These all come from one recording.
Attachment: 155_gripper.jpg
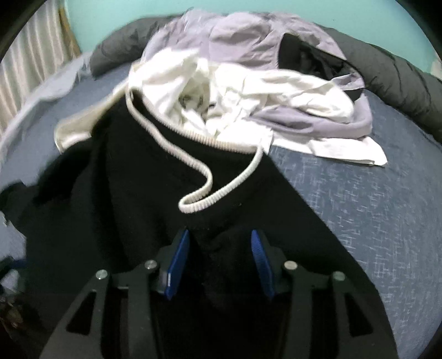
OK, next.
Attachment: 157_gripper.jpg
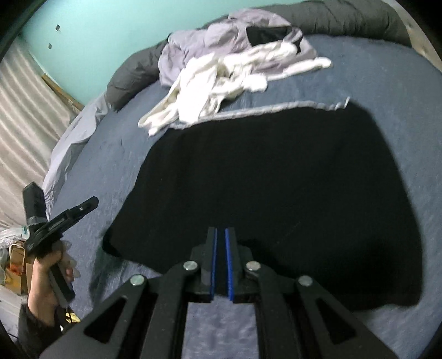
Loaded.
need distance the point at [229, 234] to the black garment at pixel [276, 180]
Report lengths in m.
0.104 meters
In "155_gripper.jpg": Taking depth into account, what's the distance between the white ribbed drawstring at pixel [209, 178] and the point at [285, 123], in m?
0.119 meters
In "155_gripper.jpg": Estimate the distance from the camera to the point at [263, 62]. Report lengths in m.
0.211 meters
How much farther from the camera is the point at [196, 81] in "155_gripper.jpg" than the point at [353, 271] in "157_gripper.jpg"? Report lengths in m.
0.064 meters
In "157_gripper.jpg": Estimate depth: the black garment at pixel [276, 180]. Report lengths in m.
0.187 meters
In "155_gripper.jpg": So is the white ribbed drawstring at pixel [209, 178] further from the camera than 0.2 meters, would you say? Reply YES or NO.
NO
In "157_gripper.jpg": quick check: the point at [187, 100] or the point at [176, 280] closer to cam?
the point at [176, 280]
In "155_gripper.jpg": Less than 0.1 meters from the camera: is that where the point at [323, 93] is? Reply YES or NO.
NO
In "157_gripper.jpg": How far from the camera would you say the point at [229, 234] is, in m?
0.110 meters
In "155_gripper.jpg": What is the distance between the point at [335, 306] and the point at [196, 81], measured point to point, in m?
0.230 meters
